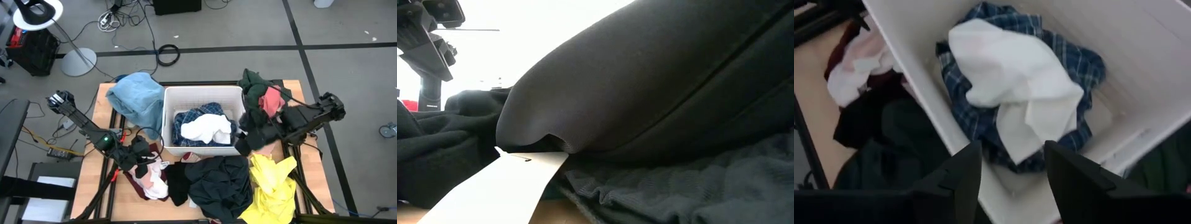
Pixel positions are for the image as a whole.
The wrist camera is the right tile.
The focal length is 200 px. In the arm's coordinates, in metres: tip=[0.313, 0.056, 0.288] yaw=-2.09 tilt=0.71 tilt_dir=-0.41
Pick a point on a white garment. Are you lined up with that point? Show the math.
White garment: pixel (1010, 81)
Going straight down, the gripper lands at: (1013, 174)
Gap right in the image ~ 0.001 m
Gap up in the image ~ 0.124 m
Image right, in the arm's axes = (cos(yaw), sin(yaw)) = (cos(-2.09), sin(-2.09)) = (-0.496, -0.868)
Image up, in the arm's axes = (-sin(yaw), cos(yaw)) = (0.868, -0.496)
Move = gap right * image right + gap up * image up = 0.001 * (-0.496, -0.868) + 0.124 * (0.868, -0.496) = (0.107, -0.062) m
New position = tip + move = (0.313, 0.056) + (0.107, -0.062) = (0.420, -0.006) m
Length of the move = sqrt(0.107**2 + (-0.062)**2) = 0.124 m
Lined up (within 0.02 m)? 0.124 >= 0.02, so no
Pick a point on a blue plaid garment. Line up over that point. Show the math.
Blue plaid garment: pixel (1076, 59)
Going straight down, the gripper lands at: (1013, 174)
Gap right in the image ~ 0.115 m
Gap up in the image ~ 0.184 m
Image right, in the arm's axes = (cos(yaw), sin(yaw)) = (cos(-2.09), sin(-2.09)) = (-0.496, -0.868)
Image up, in the arm's axes = (-sin(yaw), cos(yaw)) = (0.868, -0.496)
Move = gap right * image right + gap up * image up = 0.115 * (-0.496, -0.868) + 0.184 * (0.868, -0.496) = (0.103, -0.191) m
New position = tip + move = (0.313, 0.056) + (0.103, -0.191) = (0.416, -0.135) m
Length of the move = sqrt(0.103**2 + (-0.191)**2) = 0.217 m
Lined up before the move (within 0.02 m)? 0.217 >= 0.02, so no
